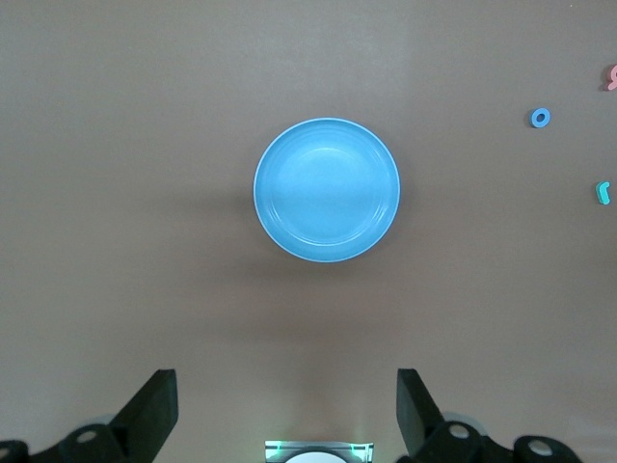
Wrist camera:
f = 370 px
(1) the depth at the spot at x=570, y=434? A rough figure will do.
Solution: approx. 66 cm
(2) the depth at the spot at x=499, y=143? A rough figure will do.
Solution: approx. 51 cm
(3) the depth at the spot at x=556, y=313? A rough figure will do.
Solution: approx. 59 cm
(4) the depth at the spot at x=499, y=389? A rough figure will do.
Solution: approx. 63 cm
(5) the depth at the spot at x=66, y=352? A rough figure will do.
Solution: approx. 60 cm
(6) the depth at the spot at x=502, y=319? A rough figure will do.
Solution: approx. 59 cm
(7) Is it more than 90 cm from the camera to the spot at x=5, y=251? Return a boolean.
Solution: false
